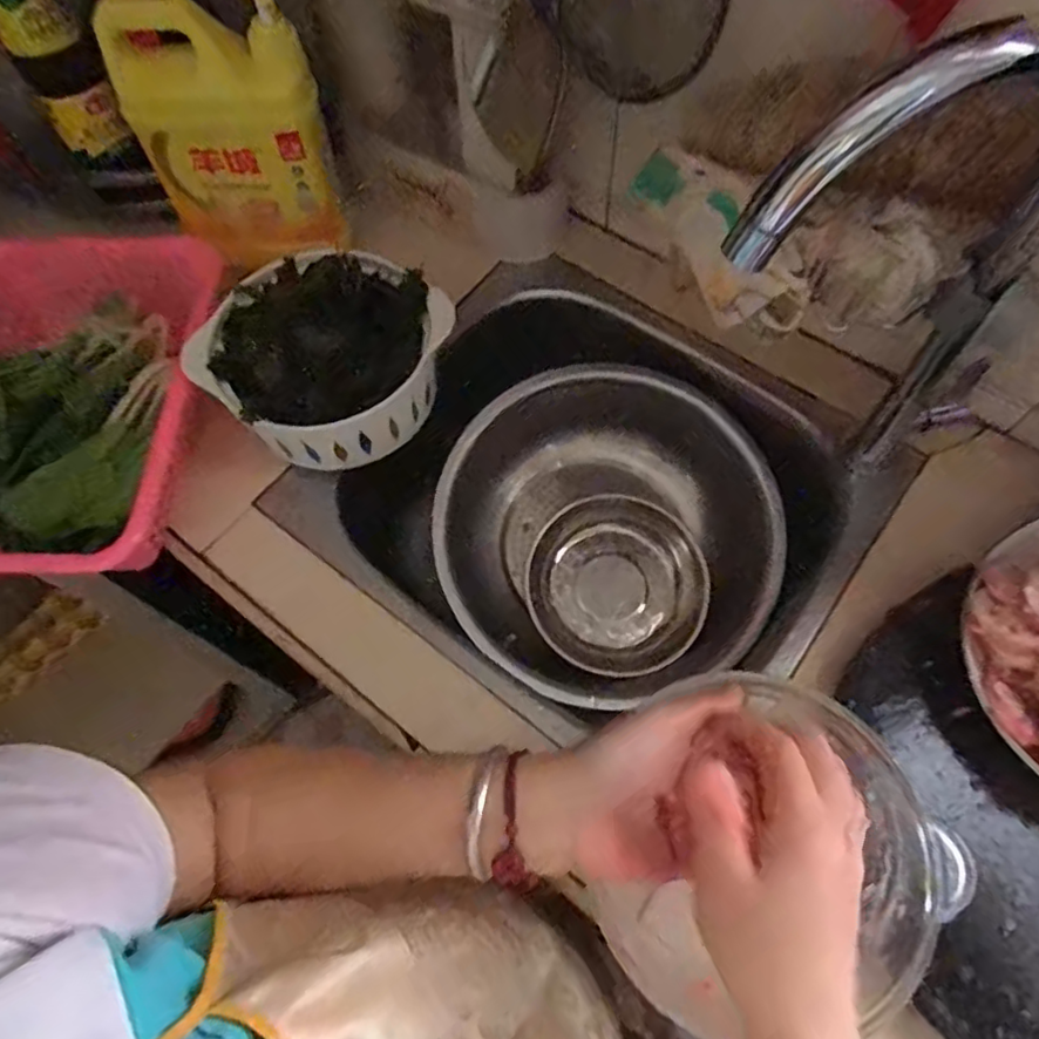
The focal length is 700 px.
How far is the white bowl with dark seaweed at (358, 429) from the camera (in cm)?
55.7
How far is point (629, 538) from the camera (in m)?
0.615
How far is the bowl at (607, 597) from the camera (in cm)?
65.8
